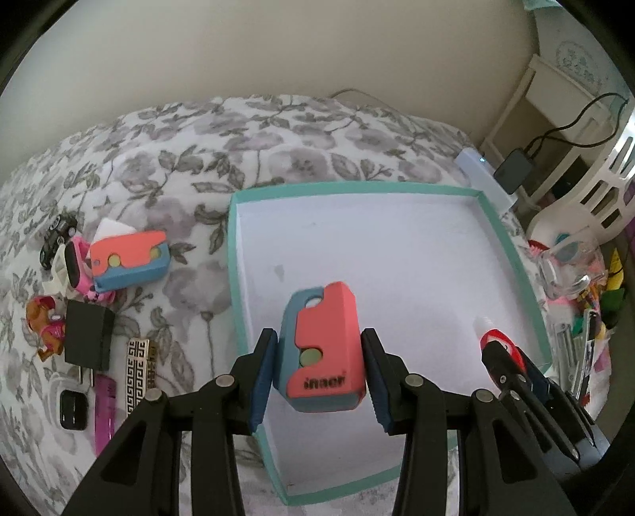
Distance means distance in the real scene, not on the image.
Q1. Estimate the distance that separates pixel (x=426, y=107) and pixel (x=384, y=173).
A1. about 28.7 centimetres

Q2. Estimate the distance that separates pixel (x=401, y=171) and pixel (x=208, y=248).
A2. about 23.7 centimetres

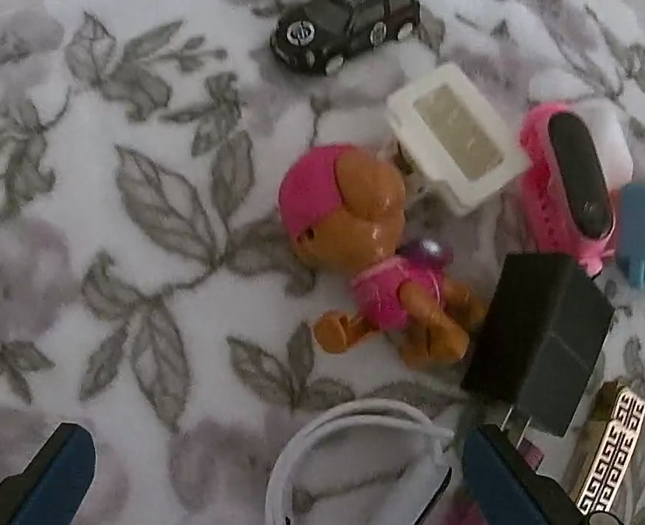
Q3. Estimate the distance that separates pixel (x=171, y=488) and pixel (x=62, y=61).
A3. about 19.3 centimetres

Q4. Estimate the distance that separates pixel (x=198, y=399) and pixel (x=196, y=86).
A4. about 12.6 centimetres

